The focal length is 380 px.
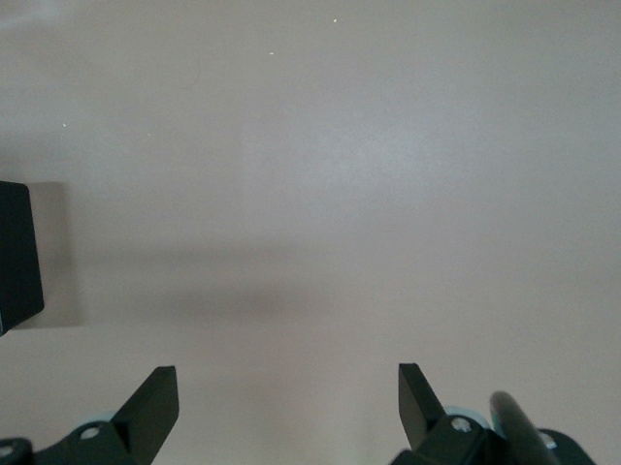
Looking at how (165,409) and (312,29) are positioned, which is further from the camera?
(312,29)

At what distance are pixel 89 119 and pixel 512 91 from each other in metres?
0.697

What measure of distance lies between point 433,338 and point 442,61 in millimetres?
465

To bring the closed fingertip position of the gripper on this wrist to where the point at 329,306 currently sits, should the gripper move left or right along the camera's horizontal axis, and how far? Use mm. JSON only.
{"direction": "right", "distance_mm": 39}

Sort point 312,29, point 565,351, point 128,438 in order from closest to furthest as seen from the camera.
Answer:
point 128,438 < point 312,29 < point 565,351

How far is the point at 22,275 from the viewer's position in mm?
591

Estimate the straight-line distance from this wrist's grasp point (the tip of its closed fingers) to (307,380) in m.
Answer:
0.540

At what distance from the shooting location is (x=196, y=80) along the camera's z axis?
0.609m

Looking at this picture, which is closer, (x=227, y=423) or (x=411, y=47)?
(x=411, y=47)

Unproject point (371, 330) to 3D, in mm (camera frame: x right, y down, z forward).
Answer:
(101, 169, 653)

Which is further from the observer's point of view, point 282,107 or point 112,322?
point 112,322

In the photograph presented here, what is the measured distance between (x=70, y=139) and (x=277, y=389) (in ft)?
1.821

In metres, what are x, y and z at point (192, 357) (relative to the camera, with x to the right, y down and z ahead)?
(-0.213, 0.220, 0.662)

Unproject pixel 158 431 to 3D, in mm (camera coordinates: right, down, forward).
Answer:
(-55, 71, 133)

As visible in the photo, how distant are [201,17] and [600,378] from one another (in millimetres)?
917

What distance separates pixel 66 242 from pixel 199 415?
38.3 cm

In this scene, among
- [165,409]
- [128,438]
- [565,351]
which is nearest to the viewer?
[128,438]

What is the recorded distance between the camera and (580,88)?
60.4 cm

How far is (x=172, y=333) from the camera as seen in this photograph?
0.657 metres

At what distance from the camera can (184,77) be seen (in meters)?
0.608

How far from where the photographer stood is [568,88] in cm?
60.4

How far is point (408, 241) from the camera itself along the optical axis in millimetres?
635

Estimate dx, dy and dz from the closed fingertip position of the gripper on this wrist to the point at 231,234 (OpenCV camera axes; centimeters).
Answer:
(-12.7, -5.8, 47.3)

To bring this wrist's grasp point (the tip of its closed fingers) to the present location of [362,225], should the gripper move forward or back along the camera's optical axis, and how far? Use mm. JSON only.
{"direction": "forward", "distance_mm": 469}

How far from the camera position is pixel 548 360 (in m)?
0.657

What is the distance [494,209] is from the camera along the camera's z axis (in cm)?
62.8

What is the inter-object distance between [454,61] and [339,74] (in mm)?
187
